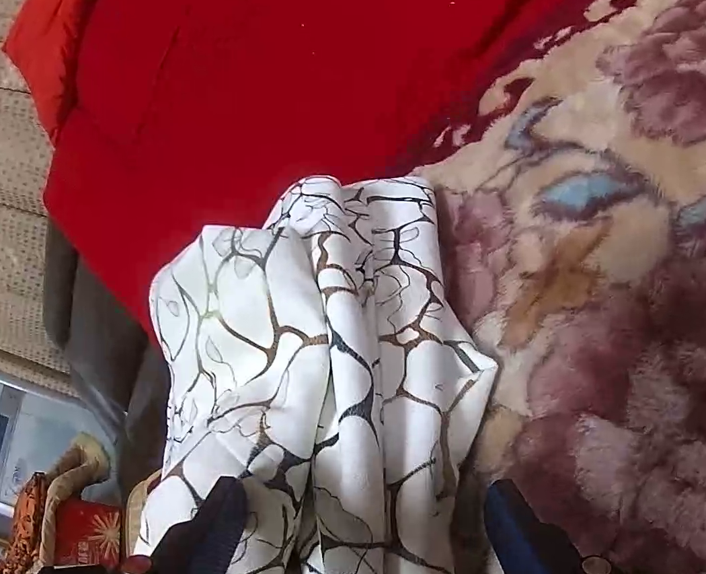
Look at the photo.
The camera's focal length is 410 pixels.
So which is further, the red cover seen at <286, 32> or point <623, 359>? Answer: the red cover seen at <286, 32>
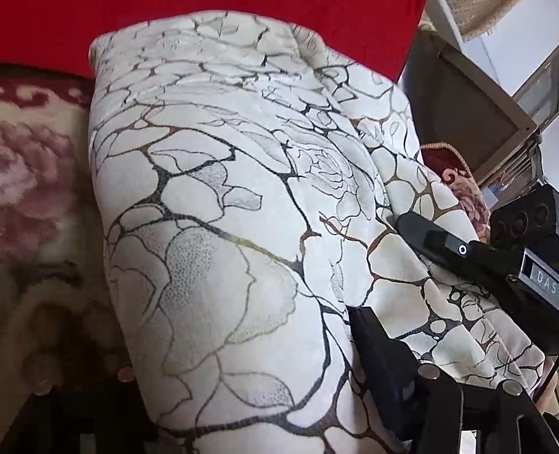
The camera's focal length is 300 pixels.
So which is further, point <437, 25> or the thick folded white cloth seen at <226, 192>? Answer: point <437, 25>
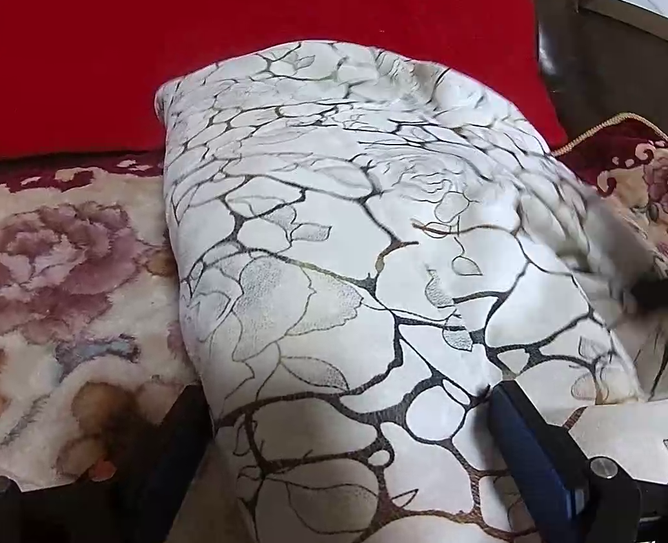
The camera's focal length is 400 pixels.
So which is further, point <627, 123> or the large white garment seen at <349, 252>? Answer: point <627, 123>
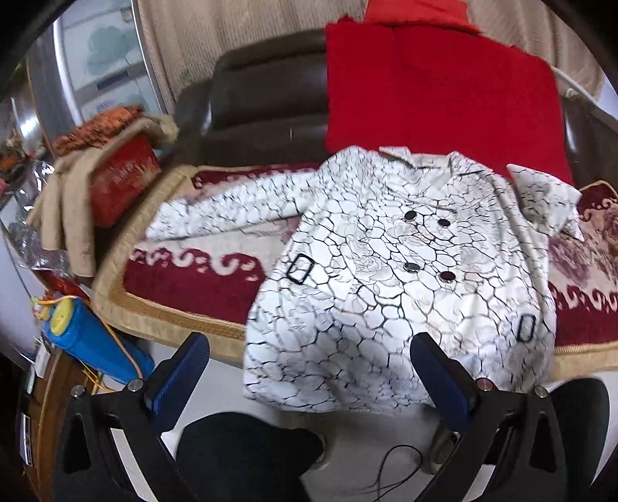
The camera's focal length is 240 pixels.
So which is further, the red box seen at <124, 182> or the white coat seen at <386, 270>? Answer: the red box
